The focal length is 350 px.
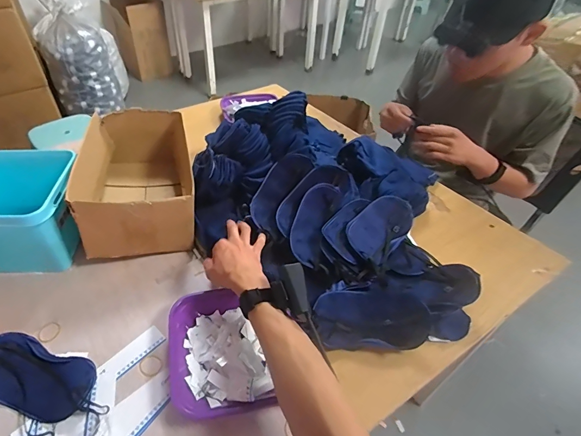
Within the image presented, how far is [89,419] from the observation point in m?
0.436

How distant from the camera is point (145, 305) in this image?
0.570m

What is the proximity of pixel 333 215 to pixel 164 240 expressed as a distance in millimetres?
322

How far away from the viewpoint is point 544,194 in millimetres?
1274

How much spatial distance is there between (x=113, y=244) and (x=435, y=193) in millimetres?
737

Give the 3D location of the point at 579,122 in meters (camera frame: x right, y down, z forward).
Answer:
(0.903, -0.302, 1.211)

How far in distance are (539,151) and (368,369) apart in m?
0.804

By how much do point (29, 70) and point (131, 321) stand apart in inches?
86.54

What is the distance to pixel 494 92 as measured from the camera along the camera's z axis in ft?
3.185

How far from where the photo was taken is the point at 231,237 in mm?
577

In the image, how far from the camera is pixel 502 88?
0.955 m

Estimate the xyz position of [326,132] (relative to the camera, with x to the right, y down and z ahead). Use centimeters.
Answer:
(9.9, -24.8, 103.3)

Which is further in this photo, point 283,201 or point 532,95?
point 532,95

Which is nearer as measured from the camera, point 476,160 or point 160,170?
point 160,170

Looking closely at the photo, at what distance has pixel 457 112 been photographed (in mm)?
1050

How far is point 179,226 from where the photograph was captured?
0.621 metres

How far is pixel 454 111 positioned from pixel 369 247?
63.4 cm

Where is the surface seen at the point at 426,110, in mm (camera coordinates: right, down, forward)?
(399, -320, 1091)

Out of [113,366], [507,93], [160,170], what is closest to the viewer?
[113,366]

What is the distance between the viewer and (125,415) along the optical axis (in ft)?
1.474

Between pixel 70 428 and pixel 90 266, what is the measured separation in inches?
11.53

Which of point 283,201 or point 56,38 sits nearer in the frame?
point 283,201

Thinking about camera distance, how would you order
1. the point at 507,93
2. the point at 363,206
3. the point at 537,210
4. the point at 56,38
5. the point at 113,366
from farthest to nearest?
the point at 56,38 → the point at 537,210 → the point at 507,93 → the point at 363,206 → the point at 113,366
